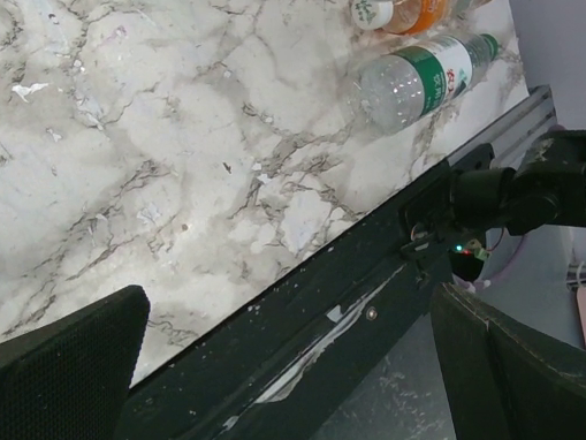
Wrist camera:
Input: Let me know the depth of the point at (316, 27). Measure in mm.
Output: 412
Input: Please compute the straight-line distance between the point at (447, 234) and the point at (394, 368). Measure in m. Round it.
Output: 0.15
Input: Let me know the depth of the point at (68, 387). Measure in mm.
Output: 101
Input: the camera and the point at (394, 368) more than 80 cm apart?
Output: no
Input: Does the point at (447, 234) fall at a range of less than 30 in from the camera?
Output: yes
